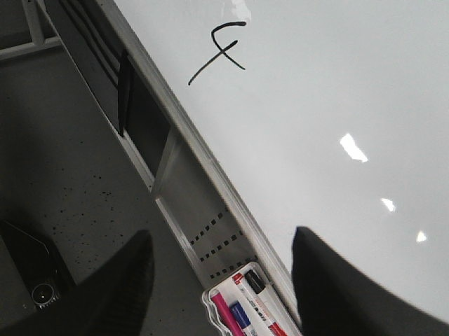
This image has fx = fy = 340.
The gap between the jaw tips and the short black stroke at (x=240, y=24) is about 289mm.
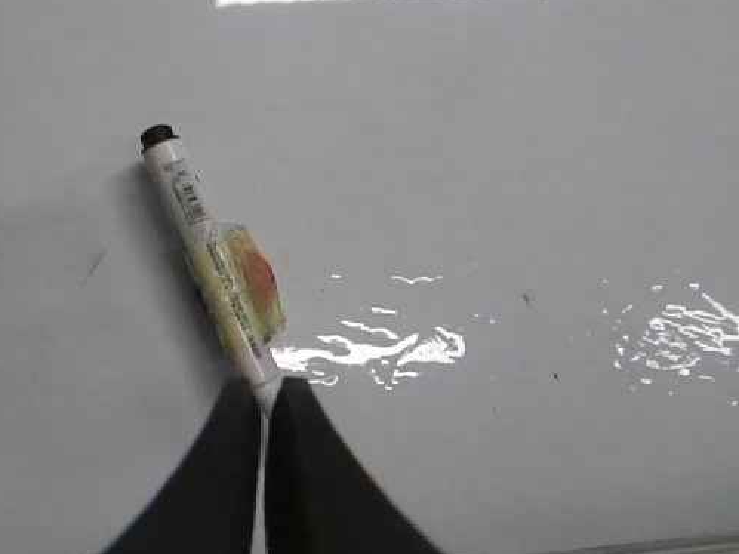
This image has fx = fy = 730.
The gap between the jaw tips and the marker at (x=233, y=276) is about 156mm.
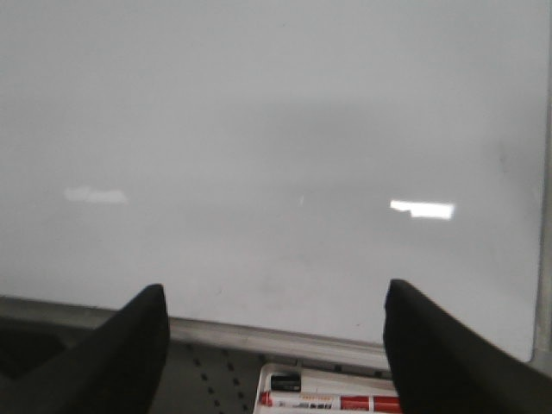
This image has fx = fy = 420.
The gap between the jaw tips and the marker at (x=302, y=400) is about 358mm.
